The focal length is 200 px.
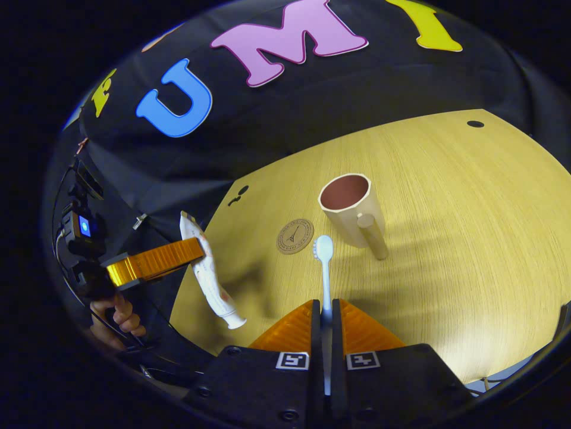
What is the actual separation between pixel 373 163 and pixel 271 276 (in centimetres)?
36.1

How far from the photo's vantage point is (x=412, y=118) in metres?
0.444

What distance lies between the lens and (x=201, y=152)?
697 millimetres

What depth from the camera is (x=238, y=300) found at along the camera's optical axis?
360 millimetres

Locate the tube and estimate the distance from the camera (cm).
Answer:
(207, 274), 20.2 cm

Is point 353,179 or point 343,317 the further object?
point 353,179

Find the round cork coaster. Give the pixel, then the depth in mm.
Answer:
(294,236), 389 mm

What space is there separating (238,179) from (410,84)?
0.816m

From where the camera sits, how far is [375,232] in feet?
0.601

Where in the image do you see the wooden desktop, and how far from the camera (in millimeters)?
[477,226], 161 millimeters

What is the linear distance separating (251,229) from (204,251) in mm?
300

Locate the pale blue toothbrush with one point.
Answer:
(324, 262)

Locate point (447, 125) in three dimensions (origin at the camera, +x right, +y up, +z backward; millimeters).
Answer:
(427, 295, -330)

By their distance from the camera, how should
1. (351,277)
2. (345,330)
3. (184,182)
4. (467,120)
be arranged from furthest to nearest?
(184,182), (467,120), (351,277), (345,330)

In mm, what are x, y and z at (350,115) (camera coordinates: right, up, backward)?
(186, 358, -507)

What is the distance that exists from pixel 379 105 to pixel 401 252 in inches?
20.07

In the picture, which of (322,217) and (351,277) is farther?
(322,217)

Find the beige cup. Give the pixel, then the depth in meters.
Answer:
(351,210), 0.209 meters

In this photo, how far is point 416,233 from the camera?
227 millimetres

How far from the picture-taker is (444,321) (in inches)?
4.89

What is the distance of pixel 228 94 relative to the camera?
464 mm

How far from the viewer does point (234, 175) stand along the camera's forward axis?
0.839 meters
